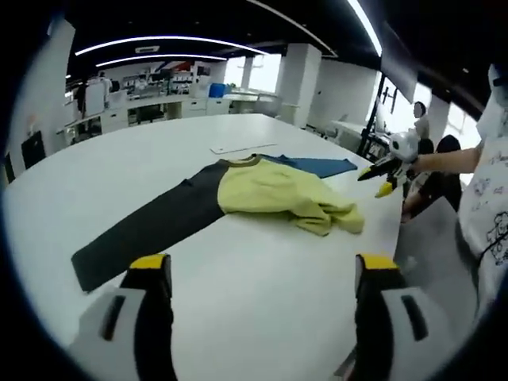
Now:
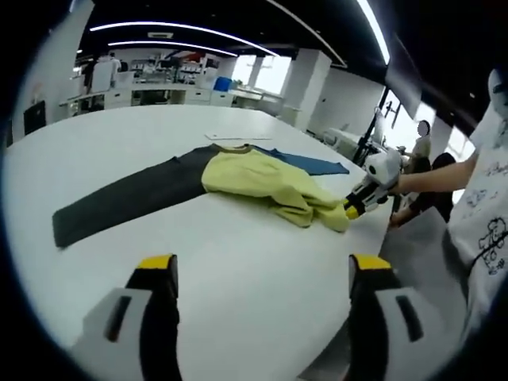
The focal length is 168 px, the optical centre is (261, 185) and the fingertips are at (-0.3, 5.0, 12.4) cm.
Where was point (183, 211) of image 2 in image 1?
[204, 238]
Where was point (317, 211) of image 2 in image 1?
[334, 217]
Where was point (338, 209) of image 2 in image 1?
[353, 212]
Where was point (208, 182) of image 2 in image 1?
[225, 203]
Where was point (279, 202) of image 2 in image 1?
[297, 215]
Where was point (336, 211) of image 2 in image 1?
[351, 214]
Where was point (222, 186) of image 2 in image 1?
[240, 206]
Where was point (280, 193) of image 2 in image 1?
[298, 205]
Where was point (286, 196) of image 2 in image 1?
[304, 208]
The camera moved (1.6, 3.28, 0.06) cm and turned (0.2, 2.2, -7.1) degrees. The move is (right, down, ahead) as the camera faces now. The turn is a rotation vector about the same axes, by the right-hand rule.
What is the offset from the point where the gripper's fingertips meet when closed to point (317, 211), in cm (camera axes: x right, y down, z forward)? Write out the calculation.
In image 1: (334, 217)
Lens distortion: too large to triangulate
Depth ≈ 32.8 cm
Right of the camera ≈ 11.3 cm
Down from the camera ≈ 5.3 cm
From the fingertips = (right, down, depth) - fingertips = (11.3, 5.3, 32.8) - (-0.3, 5.0, 12.4) = (11.6, 0.3, 20.4) cm
Would closing now pinch that exact spot? no
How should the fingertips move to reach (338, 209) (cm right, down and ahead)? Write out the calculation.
In image 1: (353, 212)
Lens distortion: too large to triangulate
Depth ≈ 32.8 cm
Right of the camera ≈ 16.3 cm
Down from the camera ≈ 5.1 cm
From the fingertips = (right, down, depth) - fingertips = (16.3, 5.1, 32.8) - (-0.3, 5.0, 12.4) = (16.6, 0.1, 20.4) cm
Would closing now pinch that exact spot? no
